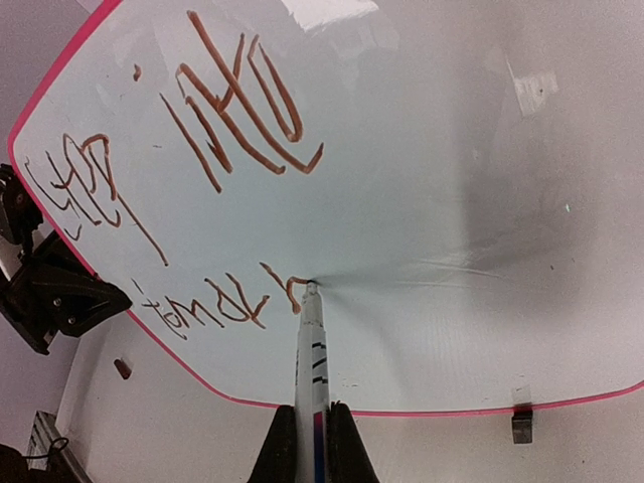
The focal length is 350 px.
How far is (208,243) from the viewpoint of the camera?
5.97 inches

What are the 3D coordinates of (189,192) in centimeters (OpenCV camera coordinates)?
(-5.1, -2.0, 13.4)

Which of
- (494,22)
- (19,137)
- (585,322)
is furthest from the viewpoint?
(19,137)

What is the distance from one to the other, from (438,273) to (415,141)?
55 mm

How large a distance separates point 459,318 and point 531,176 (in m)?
0.073

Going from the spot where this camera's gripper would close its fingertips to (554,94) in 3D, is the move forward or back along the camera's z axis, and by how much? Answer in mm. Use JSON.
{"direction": "back", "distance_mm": 21}

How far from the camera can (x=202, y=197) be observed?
0.134 meters

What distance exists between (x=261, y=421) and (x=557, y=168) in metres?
0.303

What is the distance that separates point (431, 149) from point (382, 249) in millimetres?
44

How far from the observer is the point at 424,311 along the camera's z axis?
0.471 ft

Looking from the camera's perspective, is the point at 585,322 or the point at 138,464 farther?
the point at 138,464

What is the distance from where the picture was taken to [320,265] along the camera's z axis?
141 millimetres

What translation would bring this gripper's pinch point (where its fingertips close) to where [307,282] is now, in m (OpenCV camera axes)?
(-0.005, -0.034, 0.056)

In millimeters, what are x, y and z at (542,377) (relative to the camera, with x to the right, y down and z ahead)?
(127, 75, 154)

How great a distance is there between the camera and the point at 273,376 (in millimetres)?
227

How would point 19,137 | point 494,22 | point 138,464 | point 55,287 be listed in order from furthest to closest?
point 138,464, point 55,287, point 19,137, point 494,22

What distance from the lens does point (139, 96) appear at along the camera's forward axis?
0.110 m

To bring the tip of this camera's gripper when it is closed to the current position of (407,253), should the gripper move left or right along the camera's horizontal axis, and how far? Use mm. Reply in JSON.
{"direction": "right", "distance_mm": 32}

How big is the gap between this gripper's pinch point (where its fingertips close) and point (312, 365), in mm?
17

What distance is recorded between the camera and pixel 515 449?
181mm

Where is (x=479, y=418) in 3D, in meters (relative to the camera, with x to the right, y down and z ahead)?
(0.117, 0.125, 0.206)

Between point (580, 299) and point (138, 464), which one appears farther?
point (138, 464)

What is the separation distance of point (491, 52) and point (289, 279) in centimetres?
11.8

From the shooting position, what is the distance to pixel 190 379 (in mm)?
357

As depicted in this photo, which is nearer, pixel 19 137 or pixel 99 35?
pixel 99 35

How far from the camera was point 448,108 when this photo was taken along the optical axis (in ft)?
0.285

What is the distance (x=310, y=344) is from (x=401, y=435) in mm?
172
